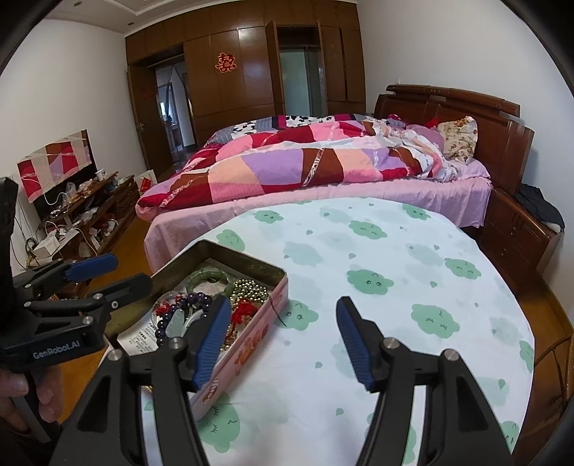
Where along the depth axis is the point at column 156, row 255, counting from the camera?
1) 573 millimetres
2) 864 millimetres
2) 864 millimetres
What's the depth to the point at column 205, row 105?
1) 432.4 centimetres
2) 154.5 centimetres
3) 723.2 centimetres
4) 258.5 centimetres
4) 258.5 centimetres
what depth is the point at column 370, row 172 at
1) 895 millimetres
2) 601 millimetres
1) 895 millimetres
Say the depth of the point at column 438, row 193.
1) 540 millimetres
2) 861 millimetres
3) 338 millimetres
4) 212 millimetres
2) 861 millimetres
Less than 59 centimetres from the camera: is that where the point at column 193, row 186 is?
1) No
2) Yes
1) No
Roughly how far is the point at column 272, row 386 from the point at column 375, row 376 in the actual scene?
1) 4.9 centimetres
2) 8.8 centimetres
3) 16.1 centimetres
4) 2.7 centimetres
3) 16.1 centimetres
